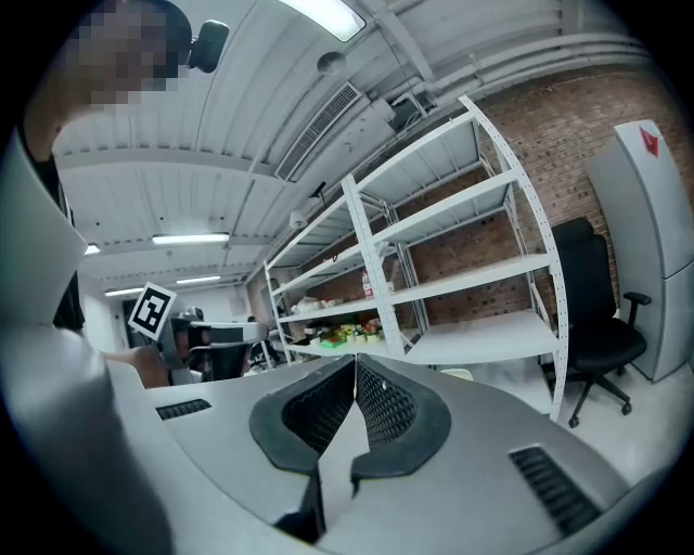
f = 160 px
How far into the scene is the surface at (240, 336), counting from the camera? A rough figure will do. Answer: 17 centimetres
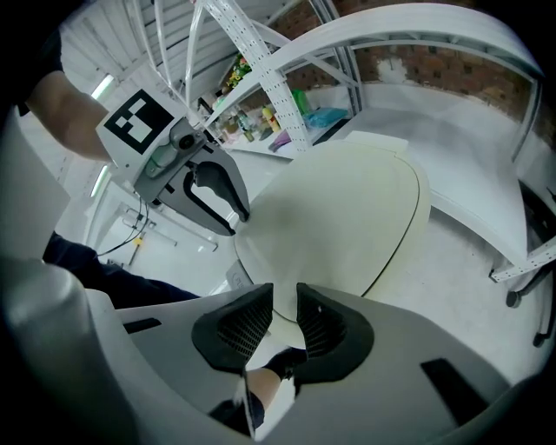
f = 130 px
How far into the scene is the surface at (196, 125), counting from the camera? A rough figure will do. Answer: 228 centimetres
